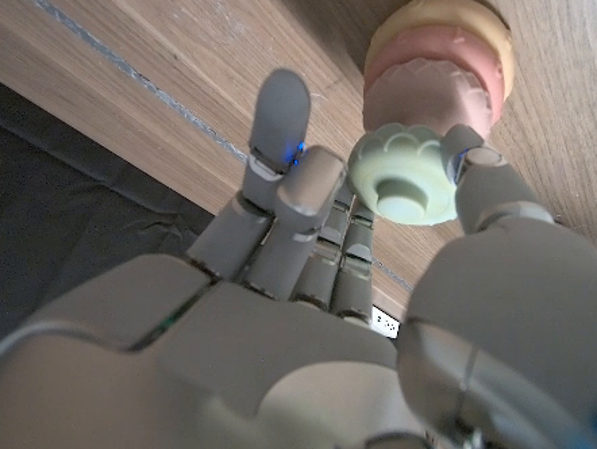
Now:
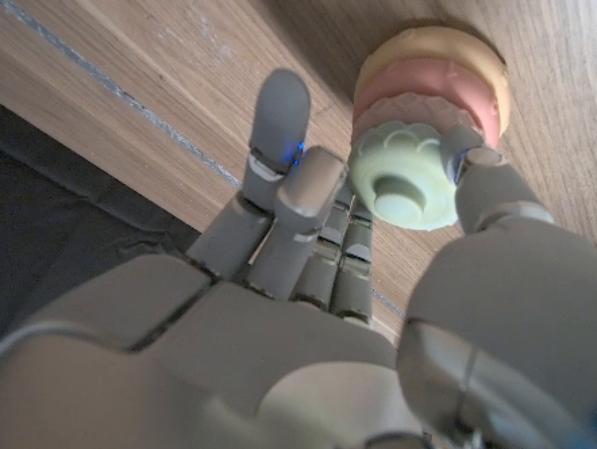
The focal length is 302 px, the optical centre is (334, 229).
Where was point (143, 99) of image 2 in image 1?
[158, 80]
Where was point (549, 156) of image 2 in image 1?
[551, 119]
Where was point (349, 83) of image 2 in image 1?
[358, 54]
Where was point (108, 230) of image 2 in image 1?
[125, 213]
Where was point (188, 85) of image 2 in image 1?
[202, 64]
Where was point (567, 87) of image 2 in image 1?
[569, 49]
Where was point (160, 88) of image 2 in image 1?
[174, 68]
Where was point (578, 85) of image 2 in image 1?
[579, 48]
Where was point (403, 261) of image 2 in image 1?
[410, 233]
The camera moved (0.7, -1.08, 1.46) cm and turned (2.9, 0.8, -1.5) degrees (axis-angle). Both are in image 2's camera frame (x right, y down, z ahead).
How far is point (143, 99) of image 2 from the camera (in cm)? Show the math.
Match in image 1: (158, 80)
Lens distortion: small, but non-square pixels can throw off triangulation
Depth by eye ≈ 29.2 cm
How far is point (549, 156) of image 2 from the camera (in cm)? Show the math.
Match in image 1: (551, 119)
Lens distortion: small, but non-square pixels can throw off triangulation
Depth by eye ≈ 19.3 cm
